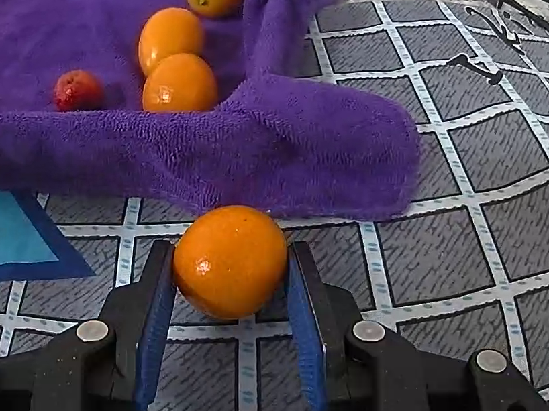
Passing an item from the spot of the small red fruit @ (78, 89) to the spot of the small orange @ (231, 259), which image direction does it move: left or right?
A) right
B) left
A) right

Starting at the small orange @ (231, 259) in the picture, which horizontal direction leads away from the small red fruit @ (78, 89), right or left?
A) right
B) left
A) right

Would the small orange @ (231, 259) need a longer hook than the small red fruit @ (78, 89) to pull it in to the camera?
A) yes
B) no
B) no

If a scanner read this picture from top to bottom, which of the small red fruit @ (78, 89) or the small orange @ (231, 259) would get scanned first?
A) the small red fruit
B) the small orange
A) the small red fruit

